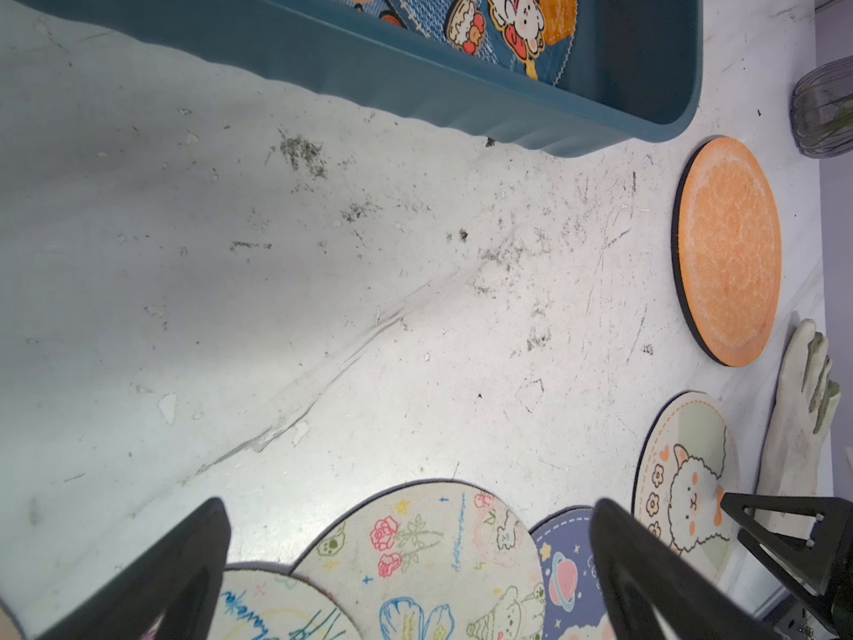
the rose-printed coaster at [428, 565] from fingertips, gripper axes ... 1 cm to the right, 12 cm down, 6 cm forward
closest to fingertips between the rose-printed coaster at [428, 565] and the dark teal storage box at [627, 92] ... the rose-printed coaster
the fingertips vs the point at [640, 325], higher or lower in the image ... lower
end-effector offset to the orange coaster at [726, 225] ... 31 cm to the right, 0 cm up, 29 cm forward
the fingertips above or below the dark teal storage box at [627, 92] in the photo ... below
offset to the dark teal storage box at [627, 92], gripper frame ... 14 cm to the right, 10 cm up, 21 cm forward
